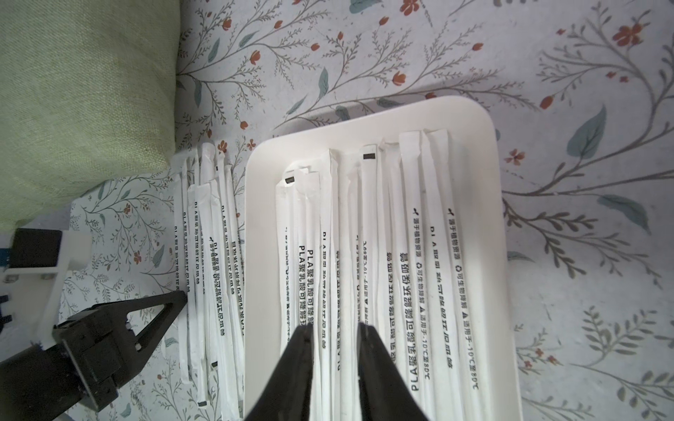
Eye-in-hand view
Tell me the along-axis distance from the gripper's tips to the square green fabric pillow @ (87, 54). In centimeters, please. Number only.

17.3

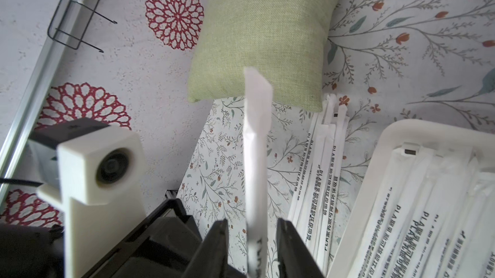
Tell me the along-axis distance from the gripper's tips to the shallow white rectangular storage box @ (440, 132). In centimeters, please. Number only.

10.0

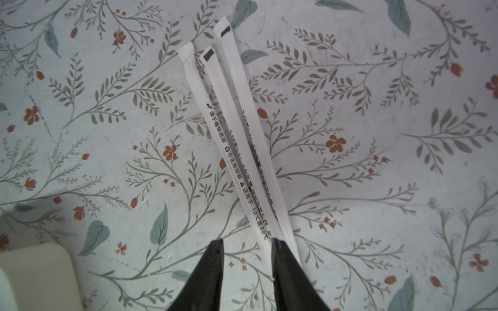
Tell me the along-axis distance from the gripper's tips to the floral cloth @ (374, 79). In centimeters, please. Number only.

9.1

